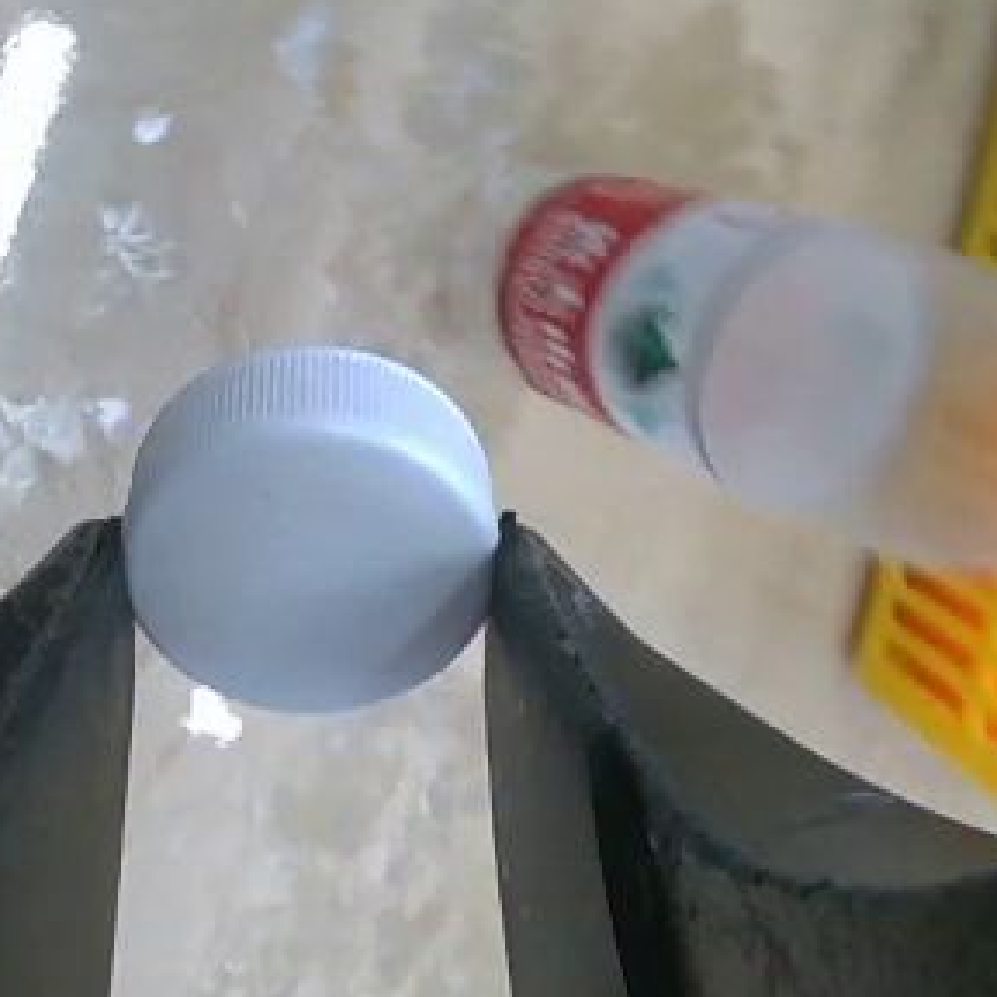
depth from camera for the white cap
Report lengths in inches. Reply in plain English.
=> The white cap is at a depth of 5 inches.
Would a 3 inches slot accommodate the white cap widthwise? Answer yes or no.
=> yes
